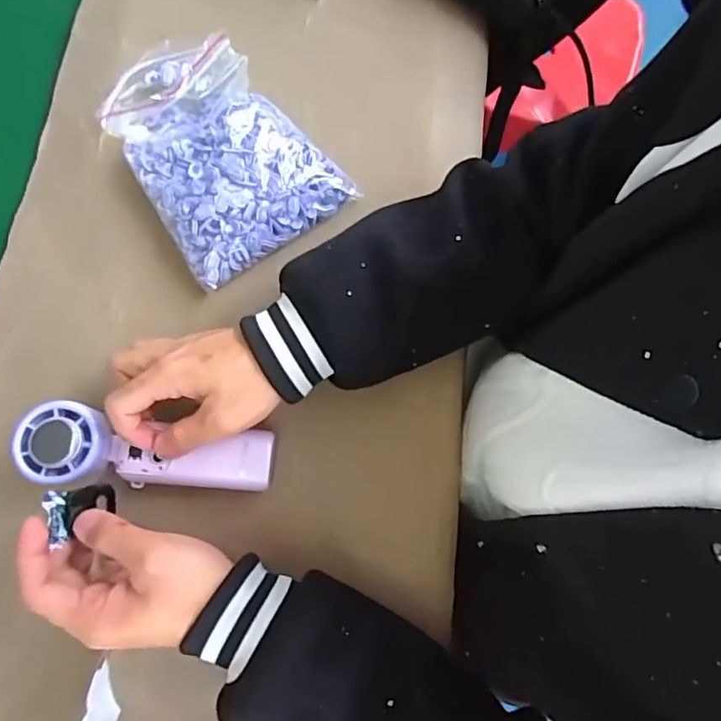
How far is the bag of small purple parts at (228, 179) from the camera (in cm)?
45.9
